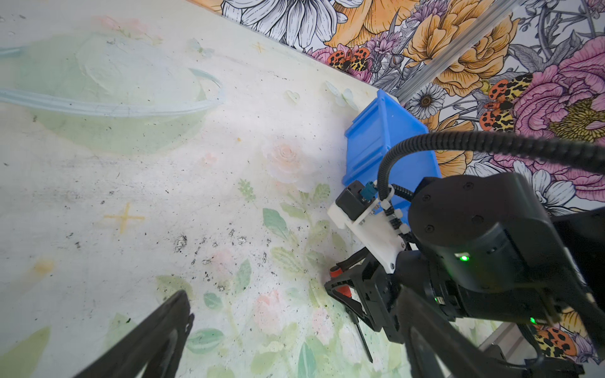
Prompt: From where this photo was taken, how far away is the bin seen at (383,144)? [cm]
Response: 35.4 centimetres

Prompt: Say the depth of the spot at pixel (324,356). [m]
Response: 0.260 metres

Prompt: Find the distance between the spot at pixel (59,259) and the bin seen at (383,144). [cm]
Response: 40.9 centimetres

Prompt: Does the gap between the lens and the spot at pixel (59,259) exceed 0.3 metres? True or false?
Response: False

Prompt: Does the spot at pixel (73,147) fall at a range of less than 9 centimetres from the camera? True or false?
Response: False

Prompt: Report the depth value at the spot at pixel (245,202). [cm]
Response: 30.1 centimetres

